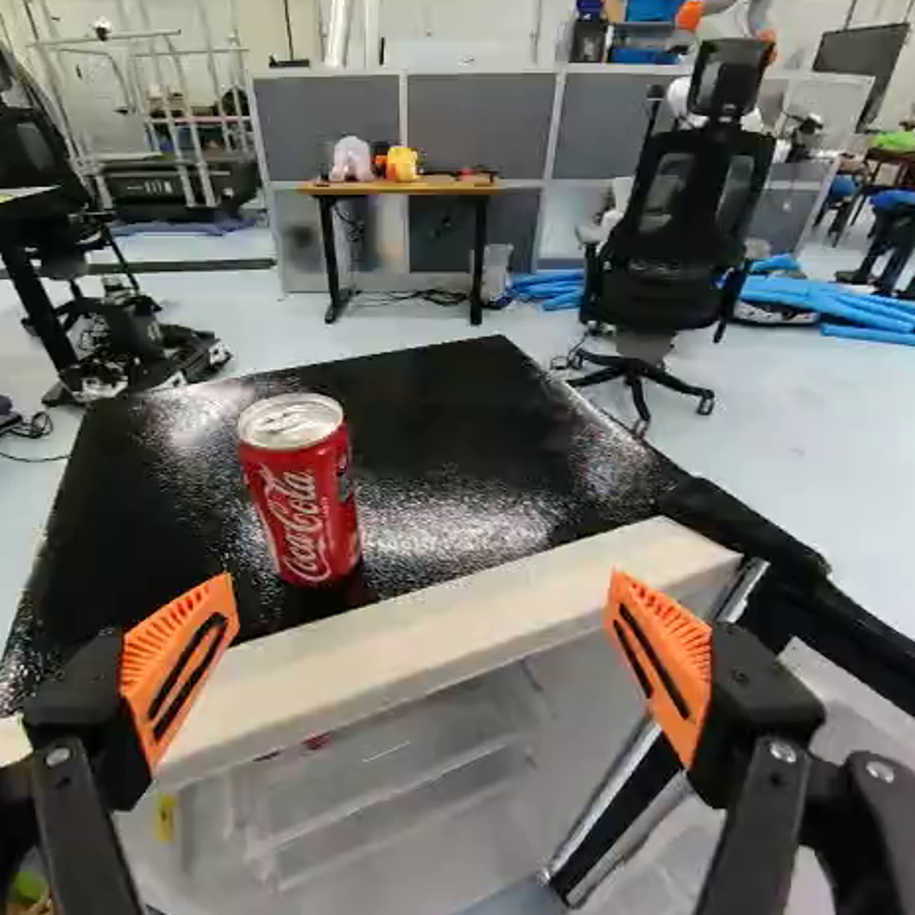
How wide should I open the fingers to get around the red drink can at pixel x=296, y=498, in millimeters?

53mm

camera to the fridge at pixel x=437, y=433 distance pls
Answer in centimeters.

41.8cm

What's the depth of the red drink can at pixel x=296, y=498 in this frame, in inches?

9.5in

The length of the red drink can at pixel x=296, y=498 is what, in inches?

4.5in

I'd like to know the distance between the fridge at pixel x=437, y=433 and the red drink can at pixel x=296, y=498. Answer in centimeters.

20.1cm

